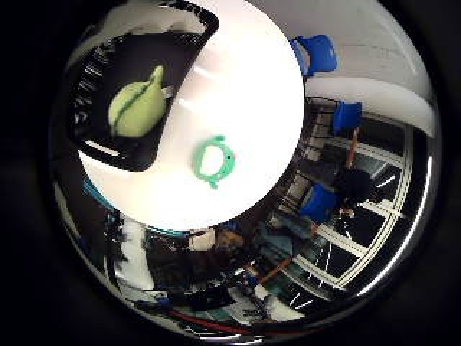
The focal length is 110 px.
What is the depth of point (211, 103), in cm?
31.2
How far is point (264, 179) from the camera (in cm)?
55.3
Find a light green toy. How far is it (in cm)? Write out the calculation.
Position in the image: (228, 165)
Endpoints: (199, 177), (227, 146)
Size in the image = √((227 - 199)² + (177 - 146)²) = 42 px
Physical size ≈ 11.6 cm
Depth = focal length · physical size / size in the image = 110 · 11.6 / 42 = 30.4 cm
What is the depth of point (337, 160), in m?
1.978
